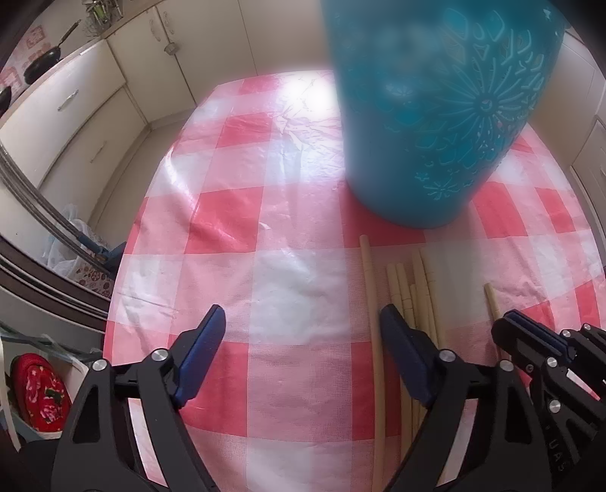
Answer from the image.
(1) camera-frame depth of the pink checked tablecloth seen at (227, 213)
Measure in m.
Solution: 0.163 m
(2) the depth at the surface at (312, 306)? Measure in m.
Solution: 0.127 m
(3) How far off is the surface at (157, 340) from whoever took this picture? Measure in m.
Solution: 0.122 m
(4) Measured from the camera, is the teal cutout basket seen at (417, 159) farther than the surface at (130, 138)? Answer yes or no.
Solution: No
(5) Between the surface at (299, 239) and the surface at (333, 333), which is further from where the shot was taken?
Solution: The surface at (299, 239)
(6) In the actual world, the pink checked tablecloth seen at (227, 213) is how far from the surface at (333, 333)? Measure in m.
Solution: 0.110 m
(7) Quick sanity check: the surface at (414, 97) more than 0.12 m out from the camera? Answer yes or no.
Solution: No
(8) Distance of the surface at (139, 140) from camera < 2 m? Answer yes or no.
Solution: Yes
